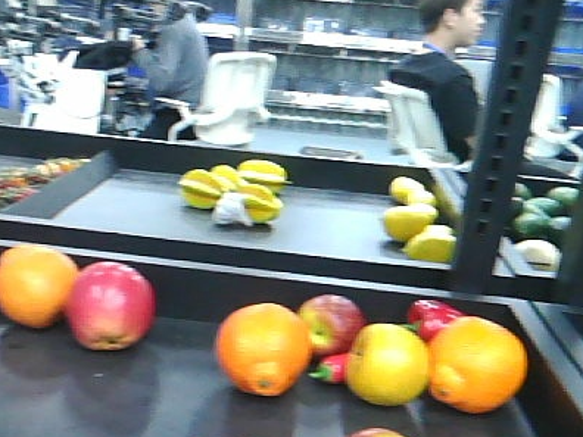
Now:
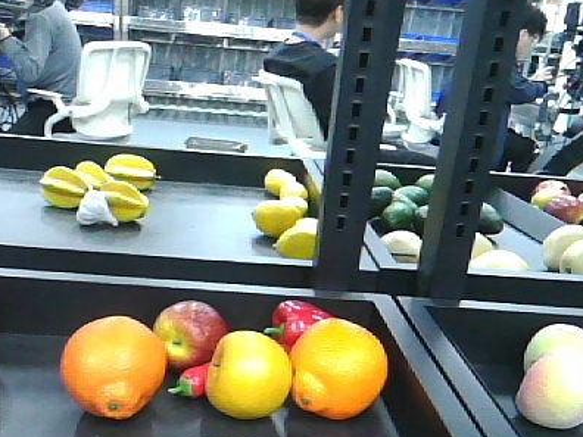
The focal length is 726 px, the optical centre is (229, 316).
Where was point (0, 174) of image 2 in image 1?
[141, 176]
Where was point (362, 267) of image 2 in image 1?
[497, 272]
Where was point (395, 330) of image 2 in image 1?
[533, 333]
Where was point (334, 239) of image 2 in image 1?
[474, 243]
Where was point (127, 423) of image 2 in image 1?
[273, 400]
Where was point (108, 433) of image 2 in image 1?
[256, 408]
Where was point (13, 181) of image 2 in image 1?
[153, 183]
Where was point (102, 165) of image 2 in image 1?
[236, 169]
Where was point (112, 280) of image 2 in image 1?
[258, 273]
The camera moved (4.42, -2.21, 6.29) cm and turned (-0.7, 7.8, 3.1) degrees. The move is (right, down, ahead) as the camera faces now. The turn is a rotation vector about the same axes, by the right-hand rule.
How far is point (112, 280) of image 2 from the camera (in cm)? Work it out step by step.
Match in image 1: (258, 273)
Lens distortion: small
Without the rotation = (258, 273) rotated by (0.7, -7.8, -3.1) degrees = (156, 265)
Shift in x = 156 - 112 = 44 px
Pixels from centre = 156 - 229 = -73 px
Depth = (focal length * move right - pixels from centre * move ahead) / shift = (726 * 4.42 - (-73) * 6.29) / 44 = (3208.92 - (-459.17)) / 44 = 3668.09 / 44 = 83.4 cm
